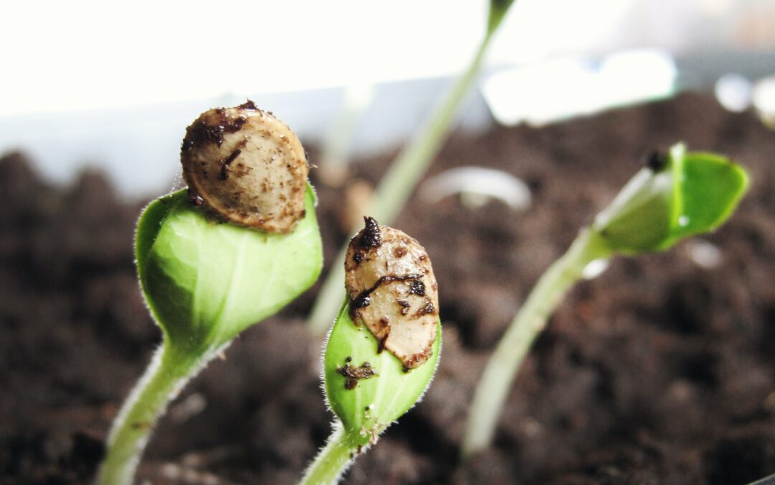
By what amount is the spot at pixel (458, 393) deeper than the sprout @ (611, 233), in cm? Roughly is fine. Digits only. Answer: 4
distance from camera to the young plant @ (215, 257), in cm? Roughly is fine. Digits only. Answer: 9
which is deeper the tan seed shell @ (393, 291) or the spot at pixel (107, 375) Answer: spot at pixel (107, 375)
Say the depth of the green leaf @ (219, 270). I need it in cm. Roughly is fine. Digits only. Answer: 10
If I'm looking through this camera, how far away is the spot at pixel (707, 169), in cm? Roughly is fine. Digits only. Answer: 12
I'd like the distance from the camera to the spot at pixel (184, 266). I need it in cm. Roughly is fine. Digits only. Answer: 9
